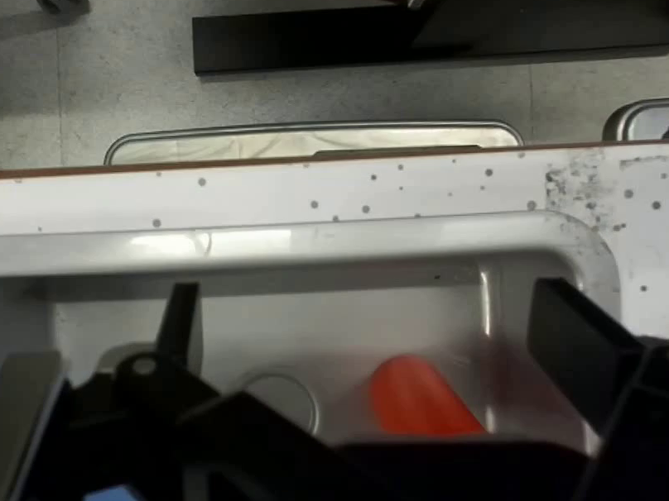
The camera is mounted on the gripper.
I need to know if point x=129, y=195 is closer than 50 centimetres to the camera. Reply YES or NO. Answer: YES
